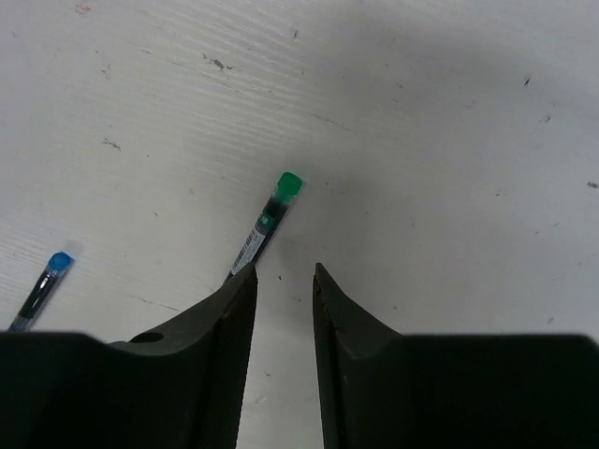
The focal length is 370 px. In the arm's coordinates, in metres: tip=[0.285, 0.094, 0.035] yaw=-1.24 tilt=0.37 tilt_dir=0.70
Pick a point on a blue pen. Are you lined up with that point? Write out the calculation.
Blue pen: at (61, 261)
Going straight down, the gripper lands at: (294, 236)
Offset right in the image ≈ -0.128 m
Offset up in the image ≈ -0.027 m
Image right, in the arm's axes = (cos(yaw), sin(yaw)) = (cos(-1.24), sin(-1.24)) = (0.325, -0.946)
Image up, in the arm's axes = (-sin(yaw), cos(yaw)) = (0.946, 0.325)
Move = offset right × image right + offset up × image up = -0.128 × (0.325, -0.946) + (-0.027) × (0.946, 0.325) = (-0.067, 0.112) m
Target = tip + move = (0.285, 0.094) + (-0.067, 0.112) = (0.218, 0.206) m
Length of the move = √((-0.067)² + 0.112²) = 0.131 m
Lined up (within 0.02 m)? 0.131 ≥ 0.02, so no
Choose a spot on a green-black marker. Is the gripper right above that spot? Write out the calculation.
Green-black marker: at (287, 189)
Going straight down, the gripper lands at: (294, 236)
Offset right in the image ≈ -0.002 m
Offset up in the image ≈ 0.026 m
Image right, in the arm's axes = (cos(yaw), sin(yaw)) = (cos(-1.24), sin(-1.24)) = (0.325, -0.946)
Image up, in the arm's axes = (-sin(yaw), cos(yaw)) = (0.946, 0.325)
Move = offset right × image right + offset up × image up = -0.002 × (0.325, -0.946) + 0.026 × (0.946, 0.325) = (0.024, 0.010) m
Target = tip + move = (0.285, 0.094) + (0.024, 0.010) = (0.309, 0.104) m
Length of the move = √(0.024² + 0.010²) = 0.026 m
Lined up (within 0.02 m)? 0.026 ≥ 0.02, so no
